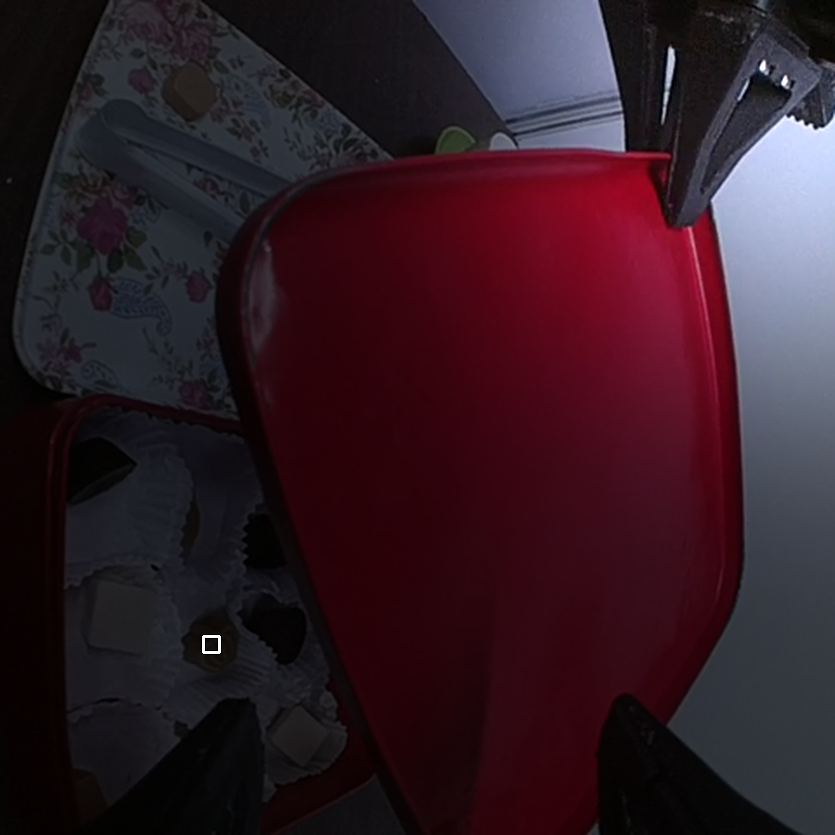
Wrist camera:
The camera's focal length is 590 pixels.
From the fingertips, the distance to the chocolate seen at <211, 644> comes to 18.7 cm.
